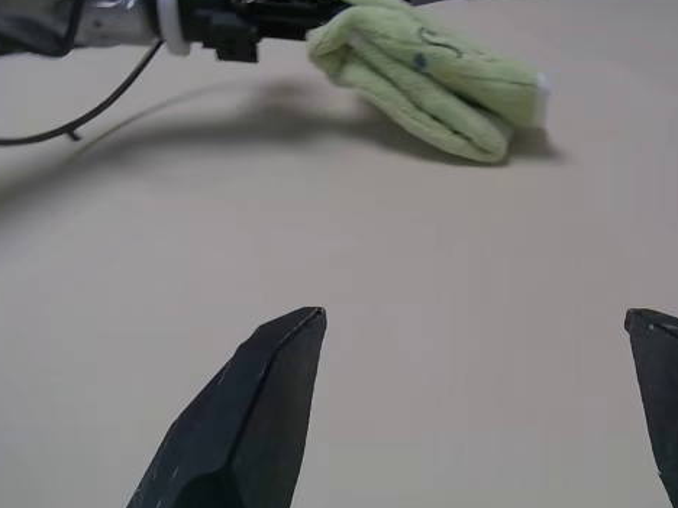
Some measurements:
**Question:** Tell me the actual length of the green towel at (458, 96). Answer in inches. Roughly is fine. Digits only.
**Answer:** 6

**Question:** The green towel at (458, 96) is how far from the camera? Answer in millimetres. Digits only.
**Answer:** 402

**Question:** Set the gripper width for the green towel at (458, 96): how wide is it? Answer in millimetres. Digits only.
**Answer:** 72

